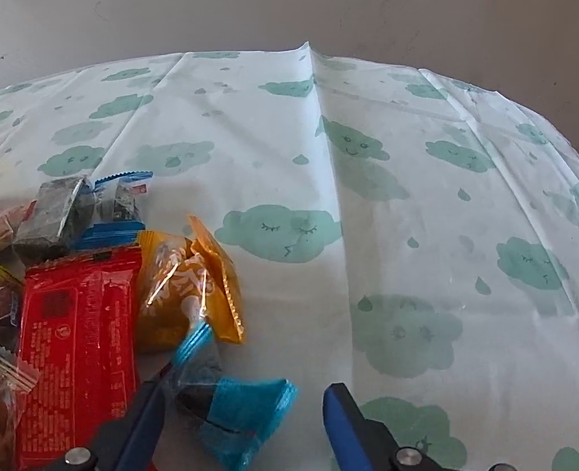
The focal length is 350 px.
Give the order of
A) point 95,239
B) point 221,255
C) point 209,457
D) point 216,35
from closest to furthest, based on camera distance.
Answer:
1. point 209,457
2. point 221,255
3. point 95,239
4. point 216,35

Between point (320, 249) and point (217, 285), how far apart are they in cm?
7.3

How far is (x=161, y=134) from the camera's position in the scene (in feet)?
0.89

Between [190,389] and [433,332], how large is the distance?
0.392 ft

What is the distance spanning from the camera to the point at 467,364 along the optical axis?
147mm

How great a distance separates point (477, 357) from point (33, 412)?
7.92 inches

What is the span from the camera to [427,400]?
13.4cm

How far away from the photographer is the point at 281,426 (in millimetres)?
123

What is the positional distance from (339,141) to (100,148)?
7.75 inches

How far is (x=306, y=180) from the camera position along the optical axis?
0.23 metres

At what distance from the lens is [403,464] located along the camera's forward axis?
0.07 m

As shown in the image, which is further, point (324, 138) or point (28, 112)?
point (28, 112)

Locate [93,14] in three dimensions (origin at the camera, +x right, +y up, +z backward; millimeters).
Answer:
(-618, 803, -875)

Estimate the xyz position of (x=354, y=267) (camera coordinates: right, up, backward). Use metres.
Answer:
(0.035, -0.016, -0.183)

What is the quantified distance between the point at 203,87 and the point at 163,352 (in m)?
0.29

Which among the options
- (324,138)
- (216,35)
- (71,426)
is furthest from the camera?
(216,35)

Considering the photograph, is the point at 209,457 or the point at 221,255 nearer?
the point at 209,457

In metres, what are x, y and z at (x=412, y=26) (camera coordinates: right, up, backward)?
(0.408, 0.682, -0.916)

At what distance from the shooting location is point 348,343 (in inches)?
5.90

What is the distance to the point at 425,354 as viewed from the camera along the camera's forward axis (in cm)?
15.1

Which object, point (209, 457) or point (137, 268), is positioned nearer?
point (209, 457)

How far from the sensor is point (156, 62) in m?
0.42

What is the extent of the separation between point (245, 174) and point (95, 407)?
17.4 cm
